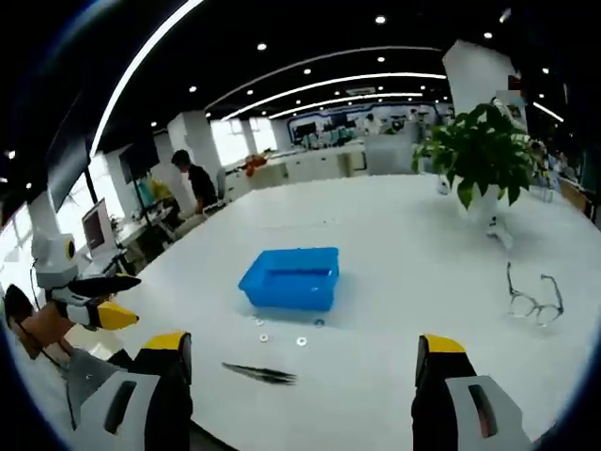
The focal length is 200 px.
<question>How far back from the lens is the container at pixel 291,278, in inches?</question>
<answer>16.0</answer>
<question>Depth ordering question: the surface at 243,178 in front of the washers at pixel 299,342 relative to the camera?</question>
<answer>no</answer>
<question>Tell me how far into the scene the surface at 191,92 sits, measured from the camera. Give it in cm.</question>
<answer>253.9</answer>
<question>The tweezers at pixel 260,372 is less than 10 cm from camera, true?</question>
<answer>no</answer>
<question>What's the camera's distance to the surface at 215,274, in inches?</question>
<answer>19.0</answer>
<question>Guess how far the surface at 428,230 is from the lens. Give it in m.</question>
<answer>0.445</answer>
